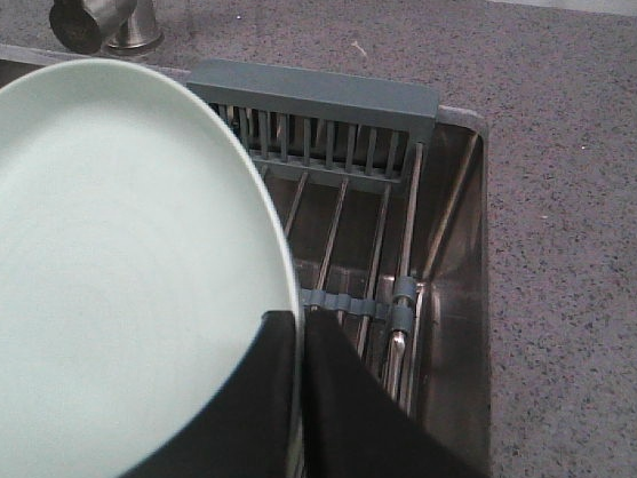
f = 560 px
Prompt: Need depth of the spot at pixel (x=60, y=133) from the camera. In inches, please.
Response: 7.7 in

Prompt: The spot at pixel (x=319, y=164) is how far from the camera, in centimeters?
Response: 46.9 cm

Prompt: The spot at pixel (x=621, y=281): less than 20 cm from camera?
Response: no

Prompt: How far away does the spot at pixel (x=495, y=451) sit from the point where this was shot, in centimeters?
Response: 25.7 cm

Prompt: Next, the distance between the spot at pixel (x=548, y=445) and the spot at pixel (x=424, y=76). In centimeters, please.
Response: 29.0 cm

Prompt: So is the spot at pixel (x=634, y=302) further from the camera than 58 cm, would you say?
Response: no

